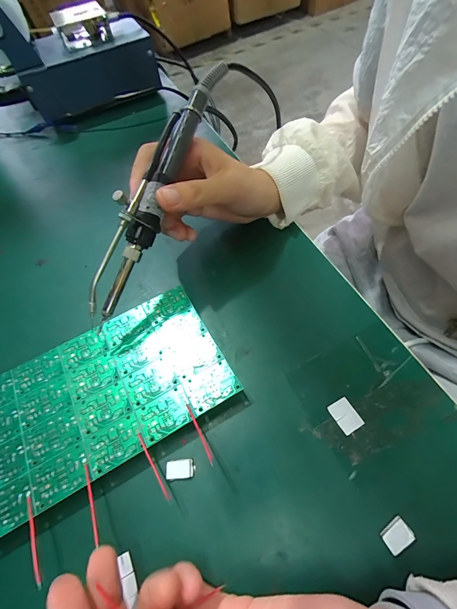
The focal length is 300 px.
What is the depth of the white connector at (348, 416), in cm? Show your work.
Opposite edges: (335, 401), (356, 430)
Physical span parallel to the image plane ≈ 2.3 cm
Apparent span = sqrt((356 - 335)^2 + (430 - 401)^2) = 36 px
Depth = focal length * physical span / apparent span = 300 * 2.3 / 36 = 19.2 cm
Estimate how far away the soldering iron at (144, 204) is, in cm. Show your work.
Opposite edges: (206, 75), (101, 324)
Physical span parallel to the image plane ≈ 18.3 cm
Apparent span = sqrt((206 - 101)^2 + (324 - 75)^2) = 270 px
Depth = focal length * physical span / apparent span = 300 * 18.3 / 270 = 20.3 cm
